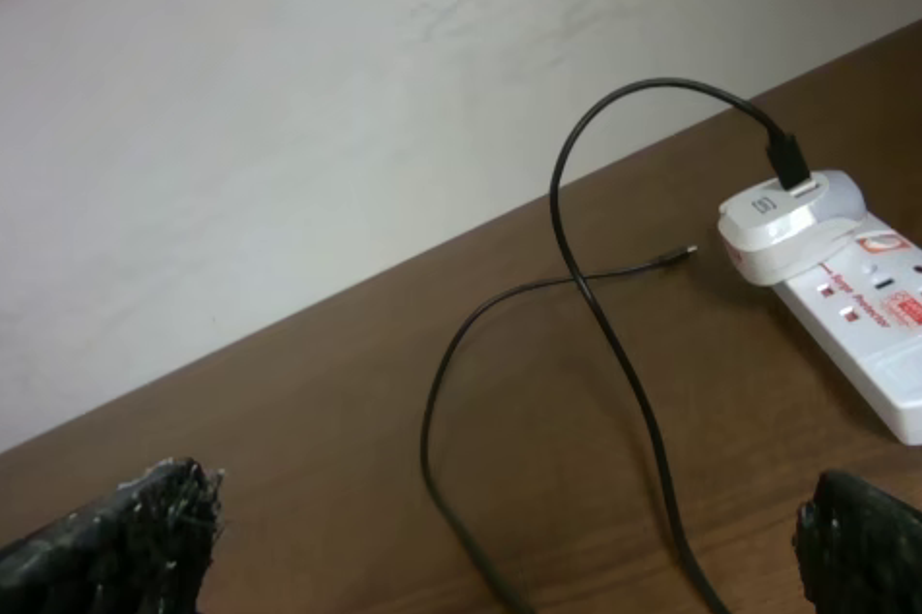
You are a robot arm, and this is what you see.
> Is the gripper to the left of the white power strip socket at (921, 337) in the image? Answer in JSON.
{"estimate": true}
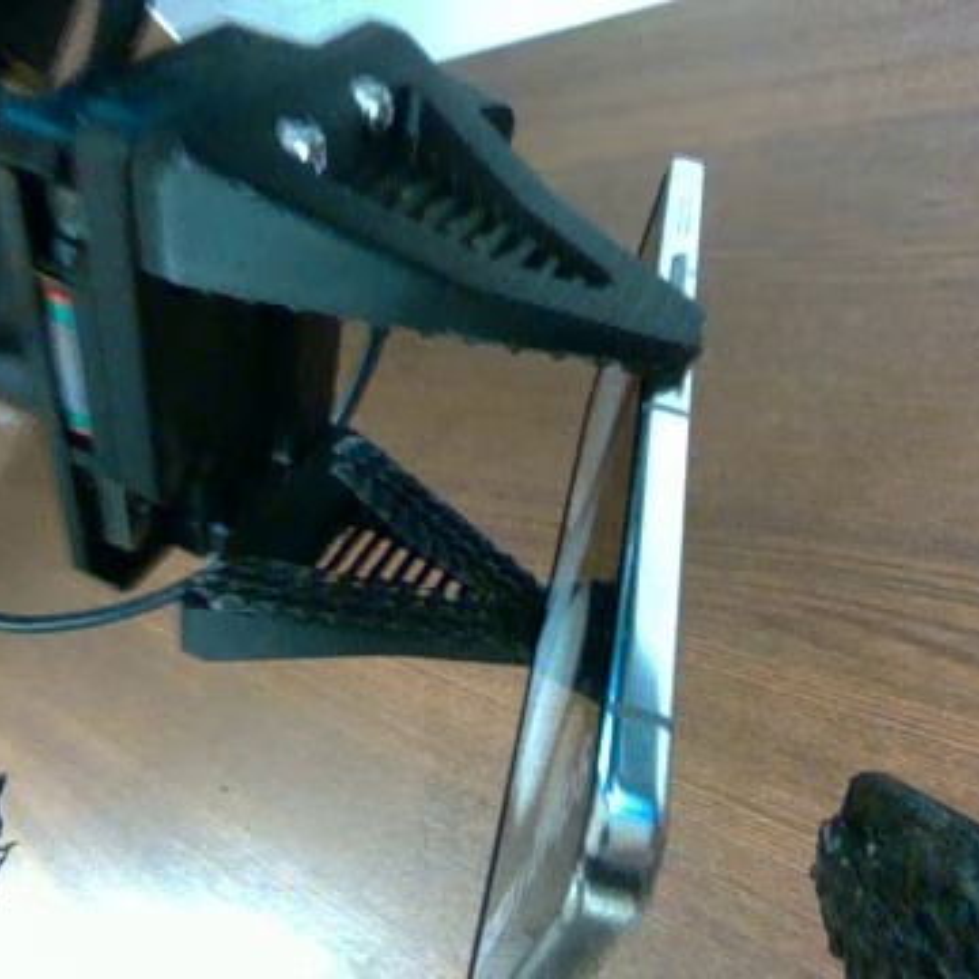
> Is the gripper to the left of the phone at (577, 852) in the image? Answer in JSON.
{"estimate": true}
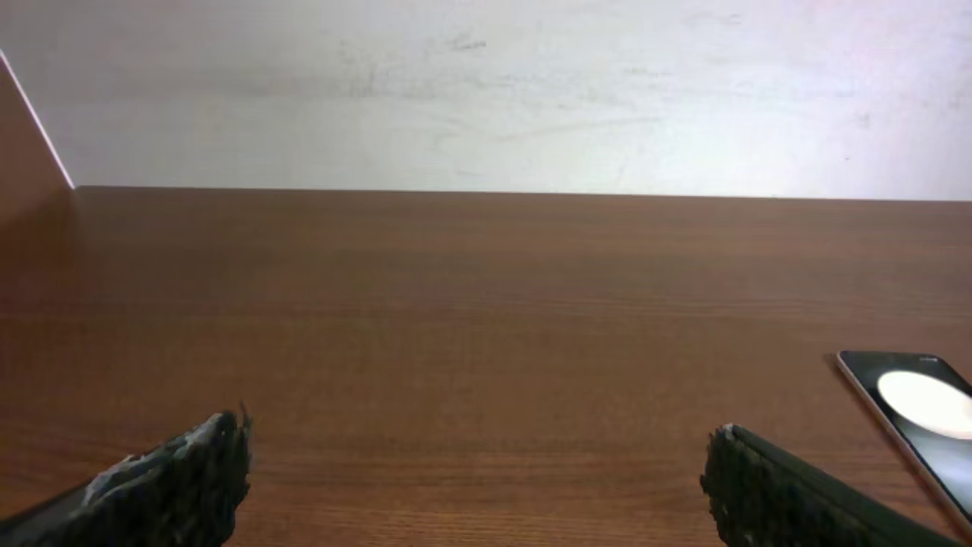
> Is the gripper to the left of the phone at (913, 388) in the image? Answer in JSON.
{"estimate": true}
